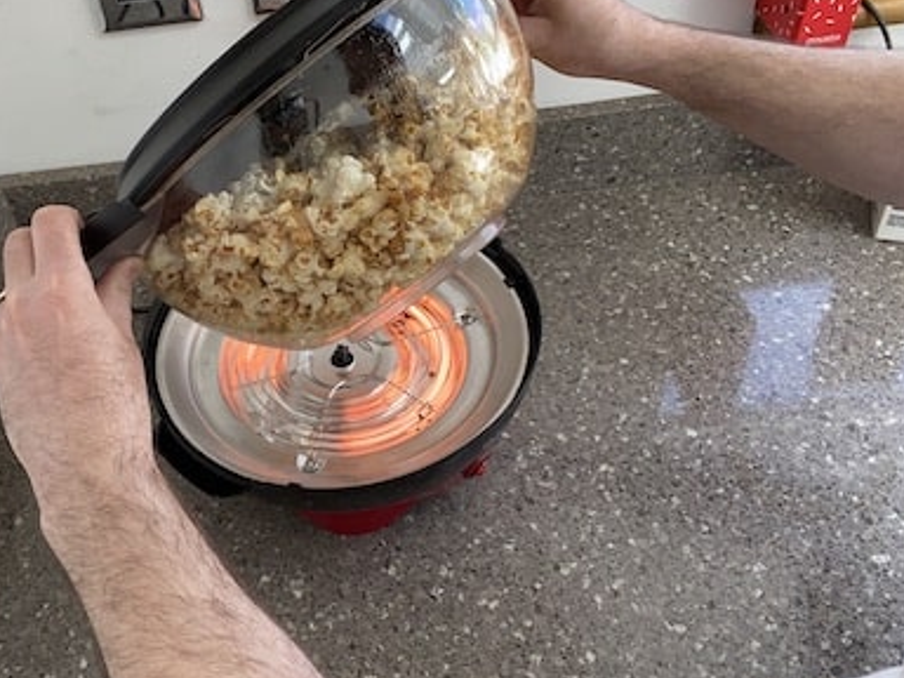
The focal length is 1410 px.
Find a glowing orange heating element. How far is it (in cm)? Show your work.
Location: (351, 384)
Opposite edges: (231, 410), (467, 359)
Size in the image = √((467 - 231)² + (410 - 359)²) = 241 px
True size ≈ 17.9 cm
Distance = focal length × true size / size in the image = 1410 × 17.9 / 241 = 104.7 cm
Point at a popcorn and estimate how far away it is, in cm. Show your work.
Location: (344, 213)
Opposite edges: (170, 302), (533, 114)
Size in the image = √((533 - 170)² + (302 - 114)²) = 409 px
True size ≈ 23.1 cm
Distance = focal length × true size / size in the image = 1410 × 23.1 / 409 = 79.6 cm
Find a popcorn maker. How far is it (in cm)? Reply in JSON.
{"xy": [340, 243], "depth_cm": 79.3}
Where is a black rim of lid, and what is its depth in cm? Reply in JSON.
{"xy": [274, 60], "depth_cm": 72.7}
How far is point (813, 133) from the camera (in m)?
1.028
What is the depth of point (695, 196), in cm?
127.4
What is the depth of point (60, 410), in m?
0.797
